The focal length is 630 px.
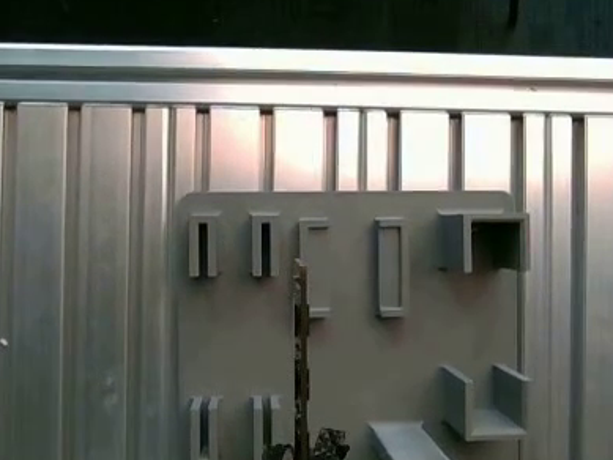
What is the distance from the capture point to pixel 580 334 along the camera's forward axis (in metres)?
0.406

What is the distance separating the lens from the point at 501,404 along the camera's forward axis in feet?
1.243

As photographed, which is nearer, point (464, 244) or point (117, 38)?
point (464, 244)

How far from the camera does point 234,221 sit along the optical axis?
1.226ft

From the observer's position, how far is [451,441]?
1.286 feet

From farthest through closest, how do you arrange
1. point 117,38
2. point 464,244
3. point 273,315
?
point 117,38
point 273,315
point 464,244

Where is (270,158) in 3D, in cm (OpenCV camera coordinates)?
(-2.3, -4.5, 38.7)

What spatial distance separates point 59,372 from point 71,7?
3.109ft

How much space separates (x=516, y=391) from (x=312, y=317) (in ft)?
0.398

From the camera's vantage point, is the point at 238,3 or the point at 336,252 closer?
the point at 336,252

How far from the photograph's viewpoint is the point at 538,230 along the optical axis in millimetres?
402

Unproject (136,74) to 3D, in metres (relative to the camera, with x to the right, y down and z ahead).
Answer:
(-0.105, -0.096, 0.375)

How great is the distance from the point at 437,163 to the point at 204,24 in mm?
871

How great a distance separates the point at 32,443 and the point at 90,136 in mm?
191

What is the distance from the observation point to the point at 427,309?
388 mm

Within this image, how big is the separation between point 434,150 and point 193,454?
0.232 metres

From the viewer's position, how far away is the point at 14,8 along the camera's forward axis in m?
1.109

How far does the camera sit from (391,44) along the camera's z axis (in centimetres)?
118.4

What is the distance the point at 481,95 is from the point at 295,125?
0.119m

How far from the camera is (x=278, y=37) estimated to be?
116.2 cm

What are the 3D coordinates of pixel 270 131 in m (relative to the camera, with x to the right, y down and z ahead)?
(-0.023, -0.061, 0.388)

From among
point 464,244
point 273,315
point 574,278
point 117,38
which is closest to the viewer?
point 464,244

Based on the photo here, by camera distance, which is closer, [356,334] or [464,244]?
[464,244]
